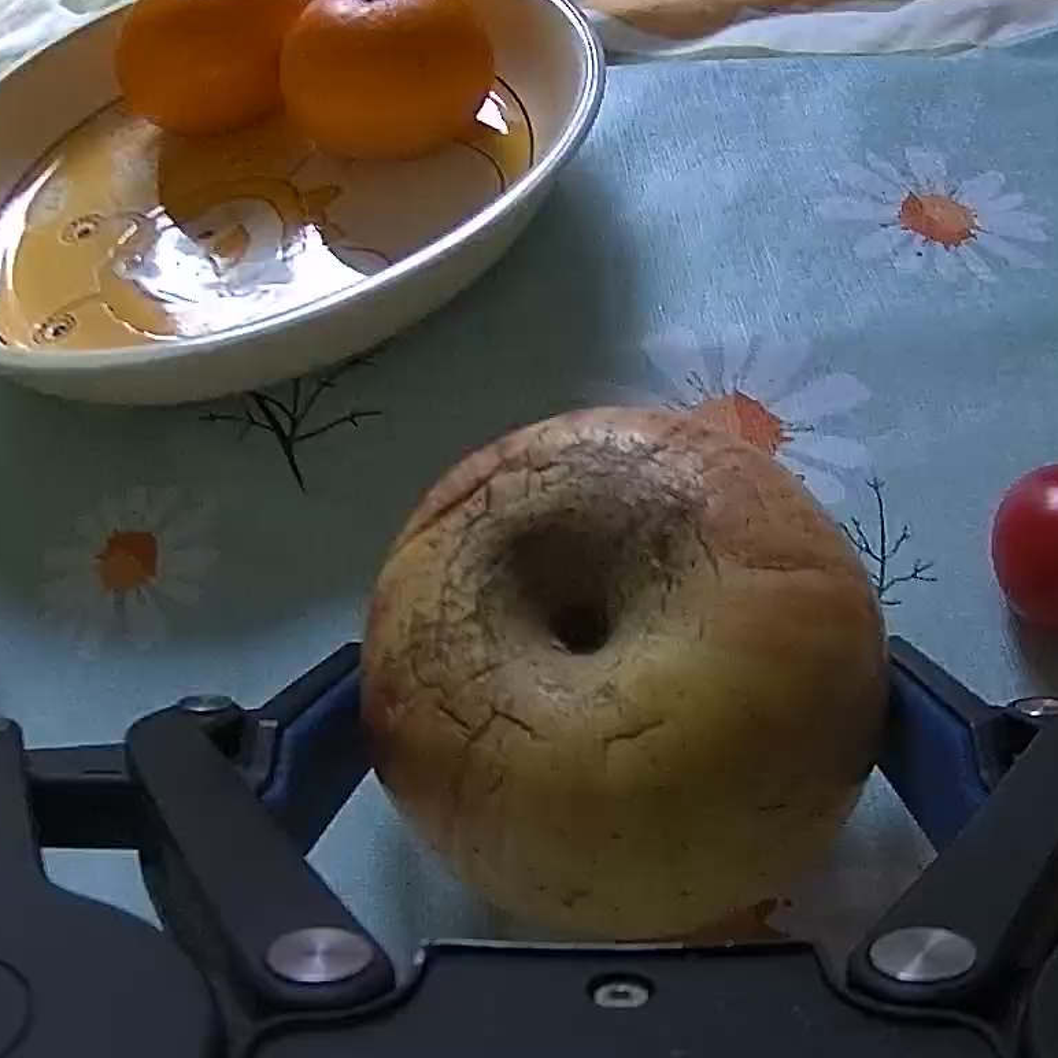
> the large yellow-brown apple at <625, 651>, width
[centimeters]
6.1
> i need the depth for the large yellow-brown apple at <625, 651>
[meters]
0.111
